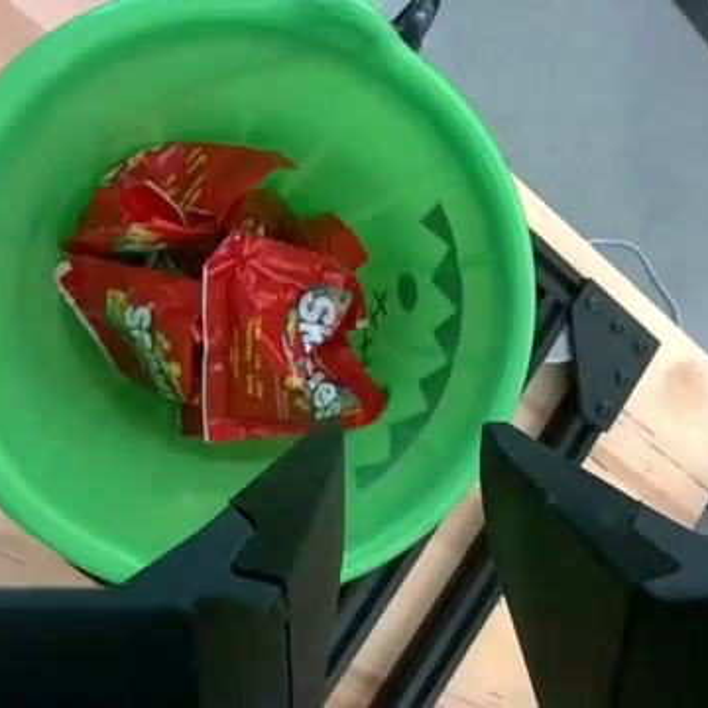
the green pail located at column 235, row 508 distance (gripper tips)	4.3 centimeters.
